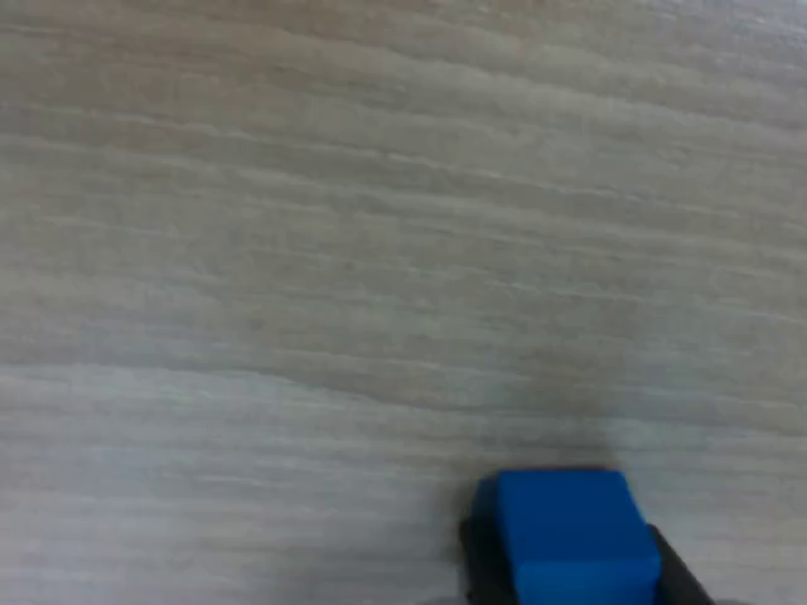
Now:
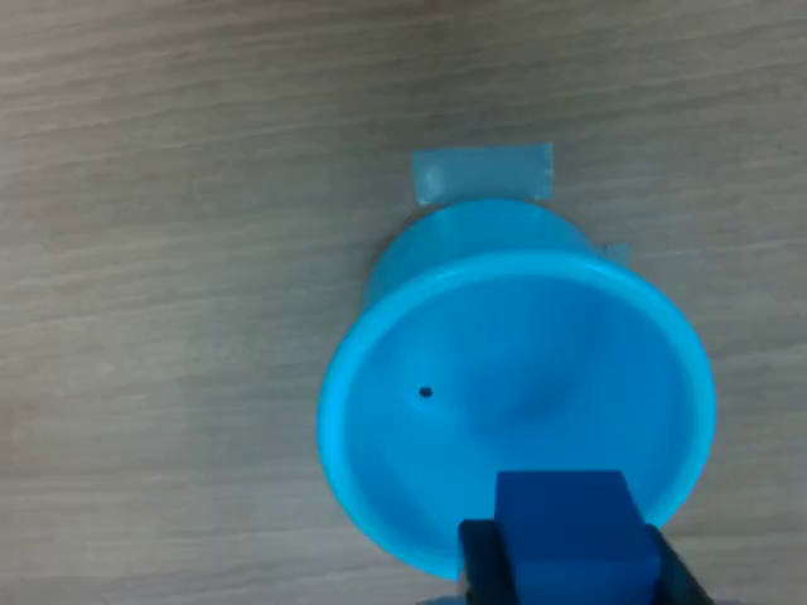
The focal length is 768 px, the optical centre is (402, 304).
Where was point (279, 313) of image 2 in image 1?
out of view
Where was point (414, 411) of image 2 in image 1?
out of view
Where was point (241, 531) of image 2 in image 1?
out of view
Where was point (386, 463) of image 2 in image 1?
out of view
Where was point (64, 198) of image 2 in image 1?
out of view
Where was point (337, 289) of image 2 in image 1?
out of view
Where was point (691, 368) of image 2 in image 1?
out of view
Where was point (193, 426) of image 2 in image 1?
out of view
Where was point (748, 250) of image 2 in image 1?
out of view
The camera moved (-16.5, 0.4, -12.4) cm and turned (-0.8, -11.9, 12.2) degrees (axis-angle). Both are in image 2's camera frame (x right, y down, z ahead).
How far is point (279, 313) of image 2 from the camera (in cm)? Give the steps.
In image 1: out of view, so can't triangulate
Estimated depth ~ 26.4 cm
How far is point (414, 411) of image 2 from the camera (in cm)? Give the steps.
In image 1: out of view, so can't triangulate
Estimated depth ~ 26.8 cm
